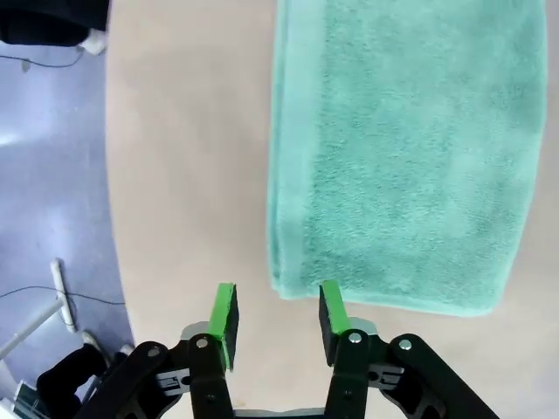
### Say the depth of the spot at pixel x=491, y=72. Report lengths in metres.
0.153 metres.

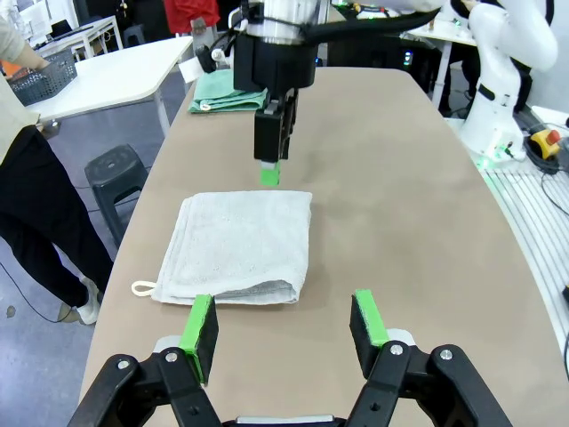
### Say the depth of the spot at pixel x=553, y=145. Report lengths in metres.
0.707 metres.

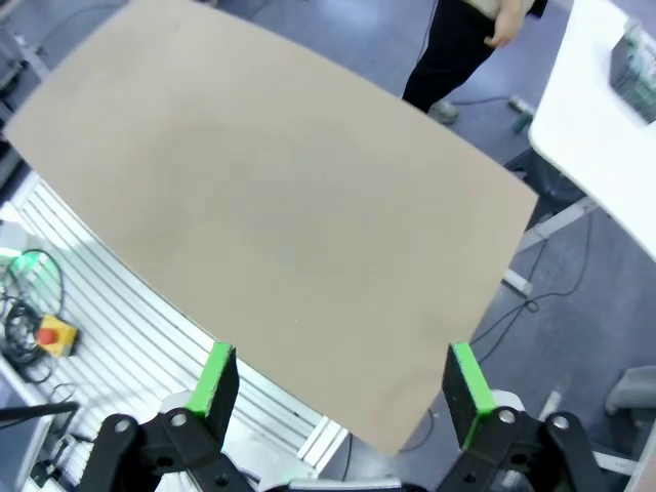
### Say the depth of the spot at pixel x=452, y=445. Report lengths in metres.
1.400 metres.

